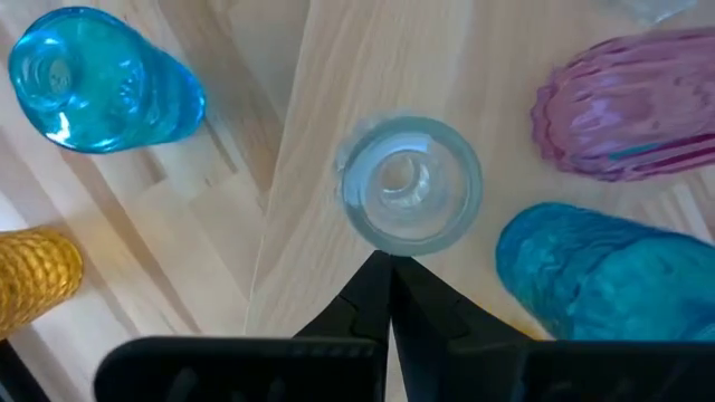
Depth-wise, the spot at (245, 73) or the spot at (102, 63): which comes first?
the spot at (102, 63)
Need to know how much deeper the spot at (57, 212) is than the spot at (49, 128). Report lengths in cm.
Something like 10 cm.
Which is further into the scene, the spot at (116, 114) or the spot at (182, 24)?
Farther: the spot at (182, 24)
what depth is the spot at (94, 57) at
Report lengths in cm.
About 16 cm.
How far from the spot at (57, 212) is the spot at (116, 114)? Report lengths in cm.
Best guess: 15 cm.
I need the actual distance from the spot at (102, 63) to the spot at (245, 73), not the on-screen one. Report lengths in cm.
I get 10 cm.
